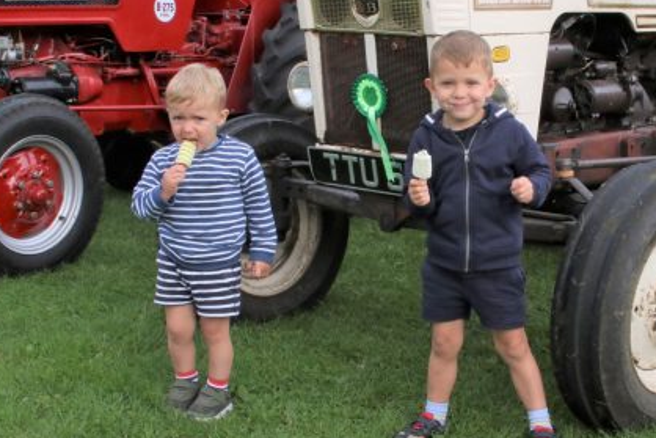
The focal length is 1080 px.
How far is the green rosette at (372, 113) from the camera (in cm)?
361.1
